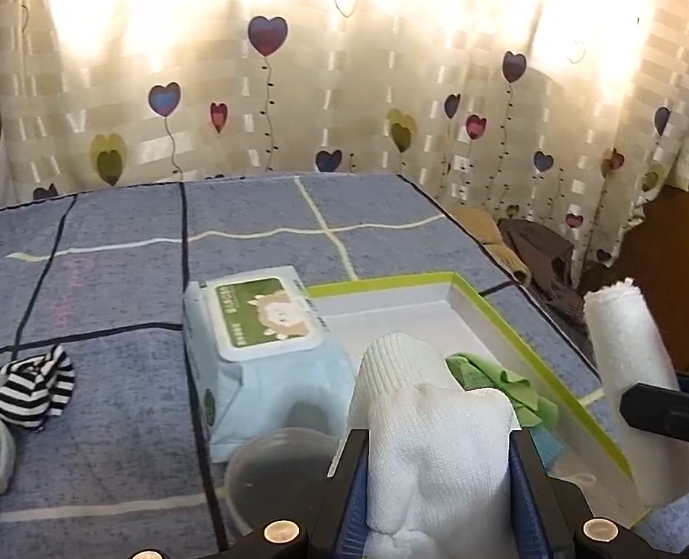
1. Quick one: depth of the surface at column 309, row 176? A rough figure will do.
67 cm.
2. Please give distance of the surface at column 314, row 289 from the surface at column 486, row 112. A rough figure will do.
61 cm.
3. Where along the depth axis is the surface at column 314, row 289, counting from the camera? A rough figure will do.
39 cm.
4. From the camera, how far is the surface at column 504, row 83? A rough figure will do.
80 cm.
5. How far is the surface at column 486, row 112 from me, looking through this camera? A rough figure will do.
81 cm.
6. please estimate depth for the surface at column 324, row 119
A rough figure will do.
69 cm.
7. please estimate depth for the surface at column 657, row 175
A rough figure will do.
83 cm.
